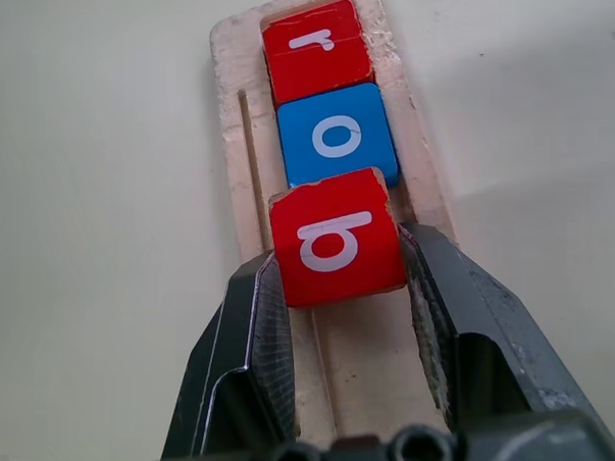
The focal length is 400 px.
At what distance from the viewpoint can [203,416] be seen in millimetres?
58

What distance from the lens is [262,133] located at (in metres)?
0.121

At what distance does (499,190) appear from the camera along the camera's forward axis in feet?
0.369

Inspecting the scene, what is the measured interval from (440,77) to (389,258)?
0.216ft

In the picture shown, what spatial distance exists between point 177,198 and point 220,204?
15 millimetres

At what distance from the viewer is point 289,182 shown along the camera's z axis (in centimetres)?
11.3

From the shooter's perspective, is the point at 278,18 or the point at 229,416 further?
the point at 278,18

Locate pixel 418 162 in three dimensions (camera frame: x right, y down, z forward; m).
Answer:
(0.031, -0.019, 0.112)

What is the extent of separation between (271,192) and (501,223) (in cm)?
6.4

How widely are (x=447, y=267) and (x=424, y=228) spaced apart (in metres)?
0.019

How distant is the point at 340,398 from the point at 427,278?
45 millimetres

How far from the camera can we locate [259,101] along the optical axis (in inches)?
4.89

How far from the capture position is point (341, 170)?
4.35 inches

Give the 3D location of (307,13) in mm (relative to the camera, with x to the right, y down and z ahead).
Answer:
(0, -68, 126)

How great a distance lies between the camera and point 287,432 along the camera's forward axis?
7.3 centimetres

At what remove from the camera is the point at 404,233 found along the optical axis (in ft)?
0.301

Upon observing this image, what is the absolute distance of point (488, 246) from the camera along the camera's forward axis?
10.9cm

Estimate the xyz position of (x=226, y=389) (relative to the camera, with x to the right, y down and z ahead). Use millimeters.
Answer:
(-12, 25, 62)

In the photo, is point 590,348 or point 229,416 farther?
point 590,348

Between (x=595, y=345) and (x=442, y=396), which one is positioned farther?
(x=595, y=345)

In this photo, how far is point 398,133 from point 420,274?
0.053 meters
